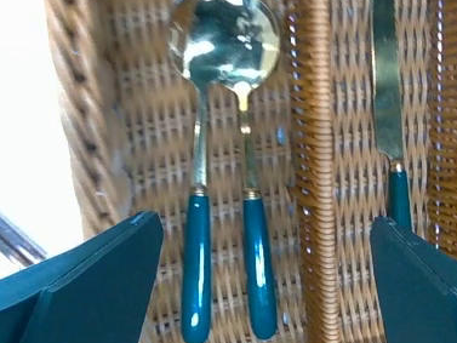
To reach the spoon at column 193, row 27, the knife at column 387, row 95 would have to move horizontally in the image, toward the left.
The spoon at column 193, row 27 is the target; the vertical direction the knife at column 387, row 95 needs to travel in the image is up.
